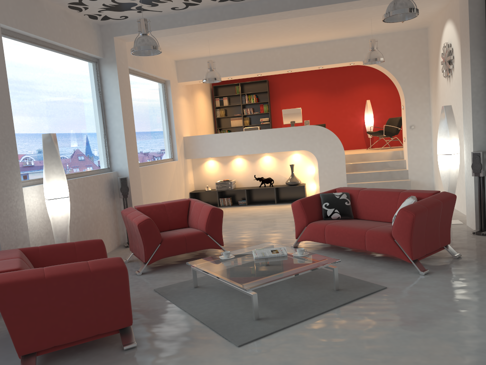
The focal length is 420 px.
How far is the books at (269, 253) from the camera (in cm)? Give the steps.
Edges: (252, 254), (286, 251)
Physical span ≈ 36.1 cm
Apparent span = sqrt((286 - 252)^2 + (254 - 251)^2) = 34 px
Depth = focal length * physical span / apparent span = 420 * 36.1 / 34 = 445.9 cm
